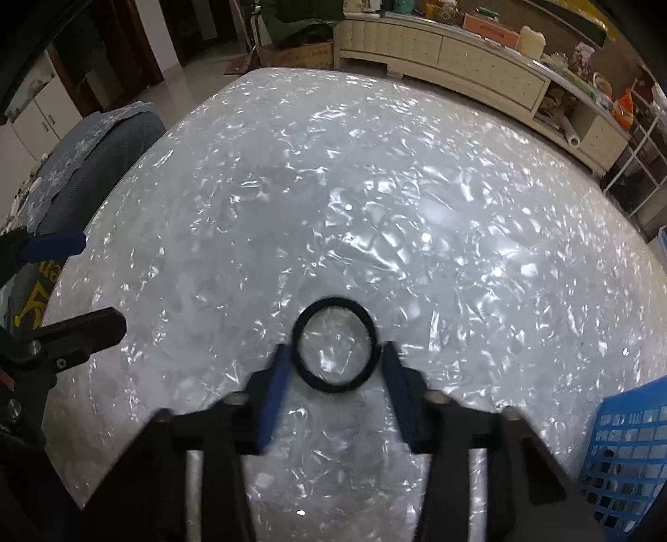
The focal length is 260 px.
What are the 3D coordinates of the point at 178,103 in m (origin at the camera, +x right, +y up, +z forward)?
(-1.004, 1.156, 1.098)

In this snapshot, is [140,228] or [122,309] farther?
[140,228]

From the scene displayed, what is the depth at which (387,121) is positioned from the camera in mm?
185

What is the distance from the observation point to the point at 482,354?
0.113 m

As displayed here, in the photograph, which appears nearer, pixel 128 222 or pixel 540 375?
pixel 540 375

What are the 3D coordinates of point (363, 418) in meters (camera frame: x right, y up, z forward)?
(0.013, -0.061, 0.104)

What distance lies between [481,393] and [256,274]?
0.134m

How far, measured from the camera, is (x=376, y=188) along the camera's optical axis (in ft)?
0.504

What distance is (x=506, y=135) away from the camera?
0.185 metres

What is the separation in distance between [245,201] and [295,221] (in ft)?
0.130

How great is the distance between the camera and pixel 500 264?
13.2 centimetres

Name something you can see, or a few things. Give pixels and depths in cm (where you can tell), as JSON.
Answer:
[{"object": "table", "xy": [417, 208], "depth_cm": 14.7}, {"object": "black ring", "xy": [334, 344]}, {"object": "blue basket", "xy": [630, 455]}]

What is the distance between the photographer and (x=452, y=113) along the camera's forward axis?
0.637ft

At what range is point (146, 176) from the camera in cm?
17.5

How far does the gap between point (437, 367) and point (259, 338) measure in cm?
8.8

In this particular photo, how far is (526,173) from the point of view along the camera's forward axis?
164 millimetres

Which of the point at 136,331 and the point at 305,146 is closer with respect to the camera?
the point at 136,331

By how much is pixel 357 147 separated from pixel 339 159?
2.0 centimetres
